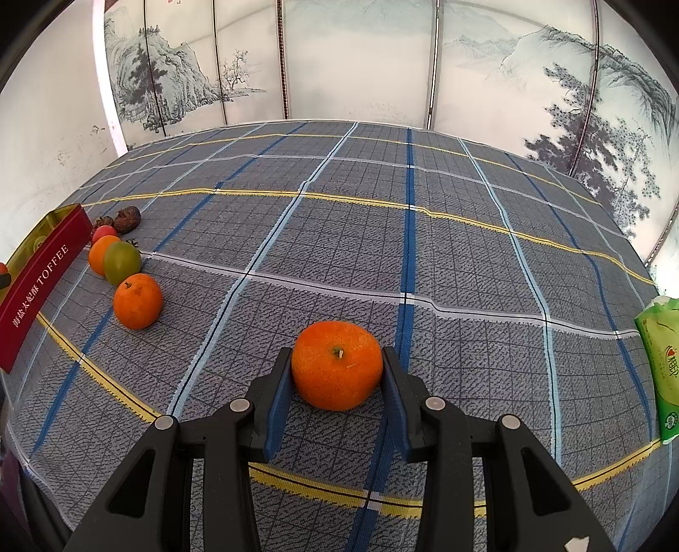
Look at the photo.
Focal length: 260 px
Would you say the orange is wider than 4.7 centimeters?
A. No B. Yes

A

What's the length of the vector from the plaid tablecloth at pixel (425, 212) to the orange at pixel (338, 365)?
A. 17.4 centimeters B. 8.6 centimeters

A

